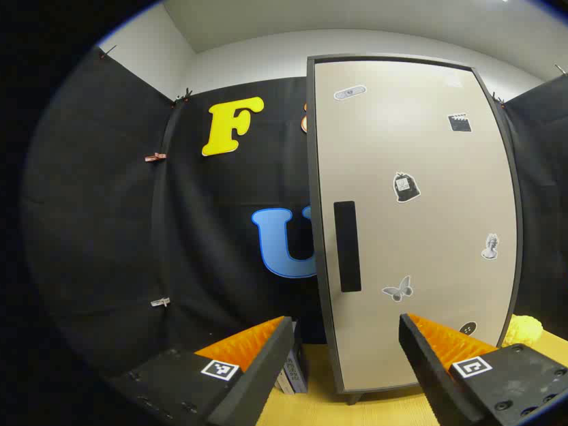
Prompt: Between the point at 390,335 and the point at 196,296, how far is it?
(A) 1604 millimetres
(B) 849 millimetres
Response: (B)

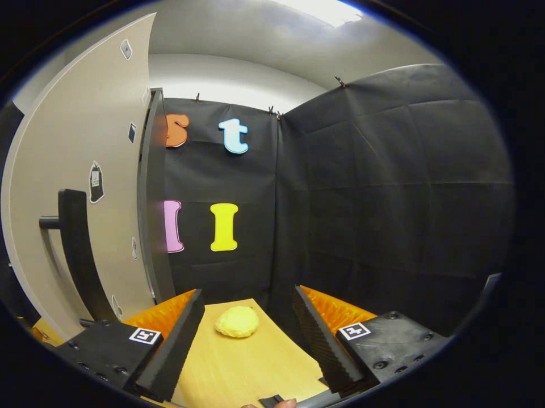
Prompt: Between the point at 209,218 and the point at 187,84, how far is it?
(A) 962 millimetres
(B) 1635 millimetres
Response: (A)

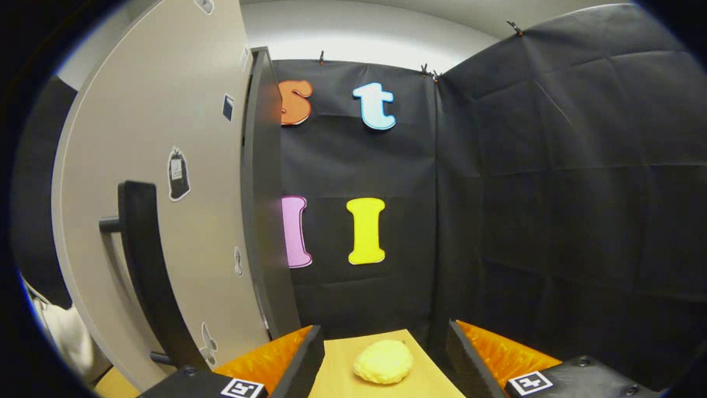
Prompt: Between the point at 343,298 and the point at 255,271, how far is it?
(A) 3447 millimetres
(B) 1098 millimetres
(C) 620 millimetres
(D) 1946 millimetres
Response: (C)

